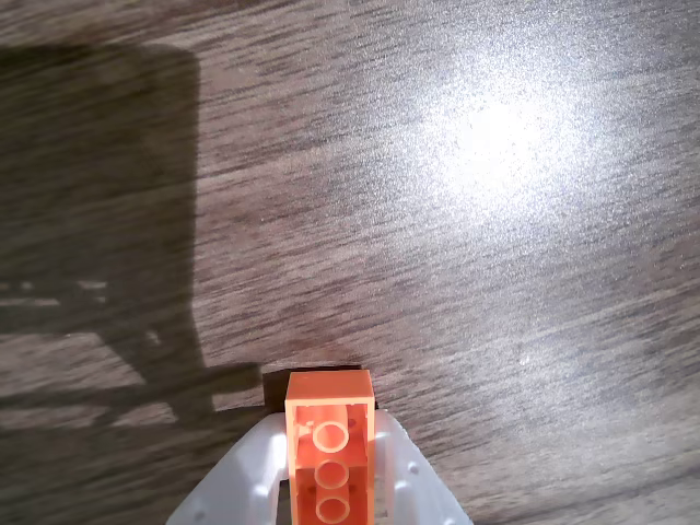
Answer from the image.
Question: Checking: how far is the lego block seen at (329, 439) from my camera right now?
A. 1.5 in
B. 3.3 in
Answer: B. 3.3 in

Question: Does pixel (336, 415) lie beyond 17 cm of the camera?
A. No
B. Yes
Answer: A. No

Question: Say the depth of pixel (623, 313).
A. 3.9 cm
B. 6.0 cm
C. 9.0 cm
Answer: C. 9.0 cm

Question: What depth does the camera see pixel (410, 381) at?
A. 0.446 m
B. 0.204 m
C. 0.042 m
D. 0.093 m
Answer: D. 0.093 m

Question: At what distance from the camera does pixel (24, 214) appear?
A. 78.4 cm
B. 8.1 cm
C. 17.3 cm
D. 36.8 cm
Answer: B. 8.1 cm

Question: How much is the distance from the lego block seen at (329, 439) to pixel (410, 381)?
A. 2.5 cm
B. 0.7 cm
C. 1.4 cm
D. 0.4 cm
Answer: A. 2.5 cm

